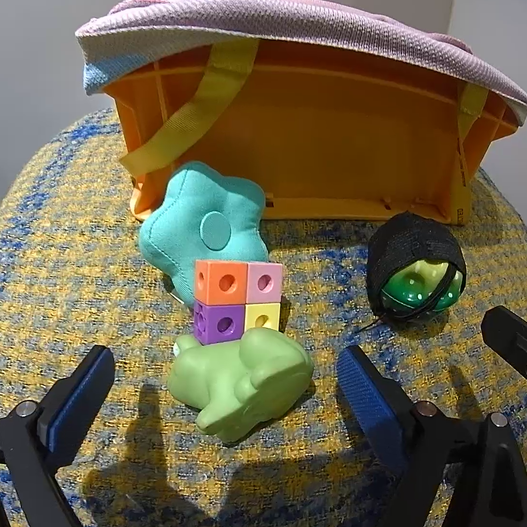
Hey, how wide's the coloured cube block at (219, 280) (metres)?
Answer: About 0.025 m
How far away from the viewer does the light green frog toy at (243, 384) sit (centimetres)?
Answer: About 9.4 cm
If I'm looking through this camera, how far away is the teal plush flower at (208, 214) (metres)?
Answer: About 0.151 m
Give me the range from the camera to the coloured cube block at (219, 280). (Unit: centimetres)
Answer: About 13.2 cm
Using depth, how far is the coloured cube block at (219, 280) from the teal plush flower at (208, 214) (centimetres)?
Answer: About 3.9 cm
